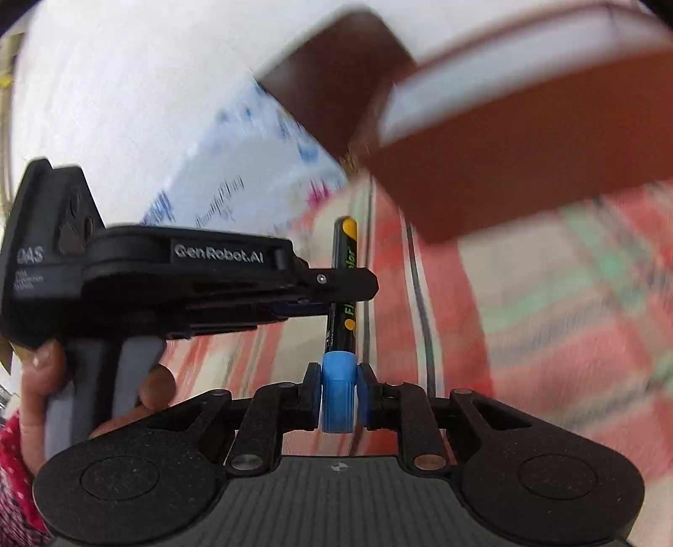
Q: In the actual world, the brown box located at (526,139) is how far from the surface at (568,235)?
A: 6.6 cm
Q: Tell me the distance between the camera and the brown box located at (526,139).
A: 14.1 cm
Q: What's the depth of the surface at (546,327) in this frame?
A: 13.7 cm
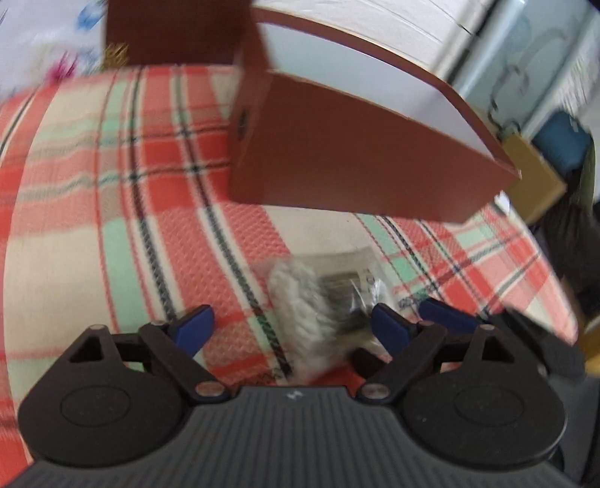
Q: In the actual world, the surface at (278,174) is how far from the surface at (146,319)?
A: 12.1 cm
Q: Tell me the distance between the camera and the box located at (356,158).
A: 17.6 cm
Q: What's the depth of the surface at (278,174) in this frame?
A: 18.1 cm
